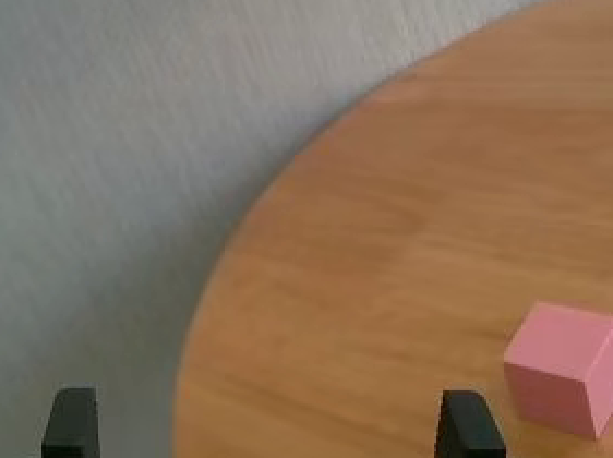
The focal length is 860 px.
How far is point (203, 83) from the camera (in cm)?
52.8
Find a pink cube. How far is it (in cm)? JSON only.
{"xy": [566, 354], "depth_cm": 28.6}
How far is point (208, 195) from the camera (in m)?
0.558
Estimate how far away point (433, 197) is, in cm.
44.1
